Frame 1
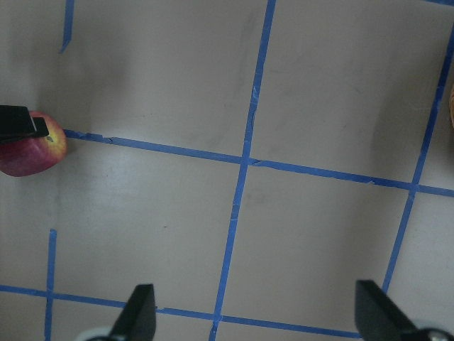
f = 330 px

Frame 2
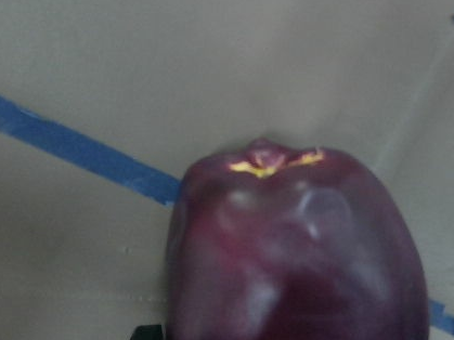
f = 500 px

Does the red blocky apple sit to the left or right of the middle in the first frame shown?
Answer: left
